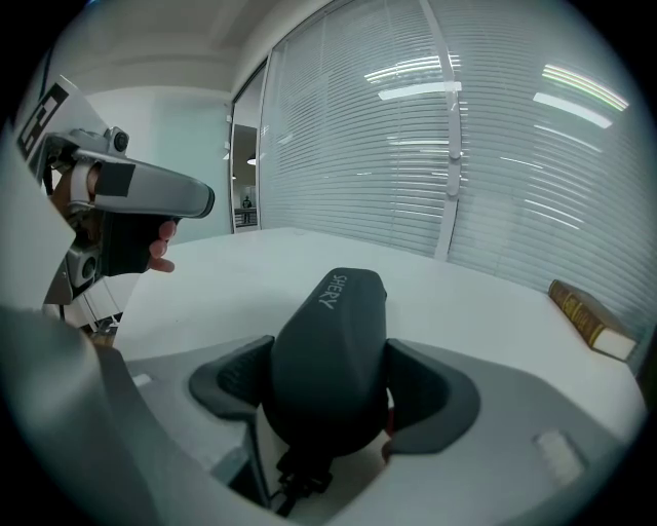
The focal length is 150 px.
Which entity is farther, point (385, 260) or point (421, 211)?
point (421, 211)

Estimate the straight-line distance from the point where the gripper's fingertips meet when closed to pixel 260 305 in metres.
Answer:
0.117

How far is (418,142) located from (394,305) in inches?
18.72

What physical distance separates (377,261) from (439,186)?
288 mm

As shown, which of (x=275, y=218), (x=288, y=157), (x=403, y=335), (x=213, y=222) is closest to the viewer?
(x=403, y=335)

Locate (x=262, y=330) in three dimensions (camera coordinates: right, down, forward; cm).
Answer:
(-7.2, 7.4, 15.0)

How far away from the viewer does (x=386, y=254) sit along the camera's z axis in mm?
421

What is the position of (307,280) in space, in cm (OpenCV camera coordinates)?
(-3.9, 3.3, 25.9)

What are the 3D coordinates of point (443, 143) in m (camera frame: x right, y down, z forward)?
(0.317, -0.329, 0.310)

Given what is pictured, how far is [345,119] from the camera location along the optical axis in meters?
0.478

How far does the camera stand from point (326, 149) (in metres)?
0.570

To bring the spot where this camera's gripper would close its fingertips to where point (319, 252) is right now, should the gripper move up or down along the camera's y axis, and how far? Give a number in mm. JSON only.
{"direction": "up", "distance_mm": 77}

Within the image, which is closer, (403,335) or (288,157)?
(403,335)

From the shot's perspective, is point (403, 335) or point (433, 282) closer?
point (403, 335)

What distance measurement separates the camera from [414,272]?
0.310 meters

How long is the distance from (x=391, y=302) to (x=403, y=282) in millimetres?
80

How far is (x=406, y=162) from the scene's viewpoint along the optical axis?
0.399m

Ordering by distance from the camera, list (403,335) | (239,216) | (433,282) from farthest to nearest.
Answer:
(239,216) > (433,282) > (403,335)

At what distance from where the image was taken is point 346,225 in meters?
0.602

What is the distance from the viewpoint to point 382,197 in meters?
0.481

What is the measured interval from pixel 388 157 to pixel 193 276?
0.610 meters

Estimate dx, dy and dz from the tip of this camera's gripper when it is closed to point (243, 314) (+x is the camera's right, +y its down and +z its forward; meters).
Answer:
(-0.098, 0.012, 0.062)

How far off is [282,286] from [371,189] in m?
0.446

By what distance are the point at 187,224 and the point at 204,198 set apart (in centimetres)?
190.9

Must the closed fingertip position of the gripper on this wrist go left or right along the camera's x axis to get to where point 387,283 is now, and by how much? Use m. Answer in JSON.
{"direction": "right", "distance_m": 0.108}

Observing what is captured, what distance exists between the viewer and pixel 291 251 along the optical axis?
16.15 inches

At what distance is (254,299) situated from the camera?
0.199 meters
